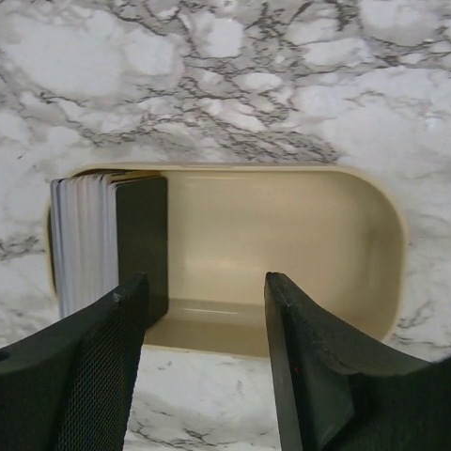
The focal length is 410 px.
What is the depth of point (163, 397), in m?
0.283
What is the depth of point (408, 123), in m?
0.214
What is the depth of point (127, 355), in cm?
11.0
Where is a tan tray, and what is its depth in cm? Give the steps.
Location: (303, 221)
Opposite edges: (238, 355), (239, 165)
Size in the image = sqrt((239 - 238)**2 + (355 - 165)**2) = 190 px
Physical size ~ 10.9 cm
Distance from the camera = focal length * physical size / size in the image = 410 * 10.9 / 190 = 23.5 cm
